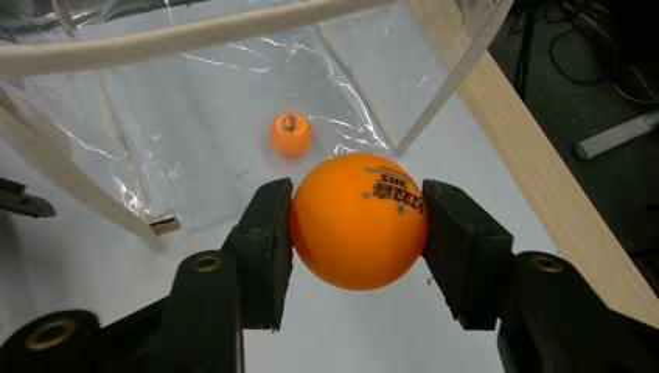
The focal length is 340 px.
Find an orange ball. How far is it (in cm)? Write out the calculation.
Pixel: (291, 129)
Edge pixels: (269, 133), (311, 133)
Size in the image = 311 - 269 = 42 px
Actual size ≈ 3.7 cm
Distance = focal length × actual size / size in the image = 340 × 3.7 / 42 = 30.0 cm
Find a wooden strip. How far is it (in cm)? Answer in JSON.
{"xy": [589, 246], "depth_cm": 37.1}
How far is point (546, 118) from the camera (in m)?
1.26
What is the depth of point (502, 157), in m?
0.39
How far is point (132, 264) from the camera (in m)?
0.27
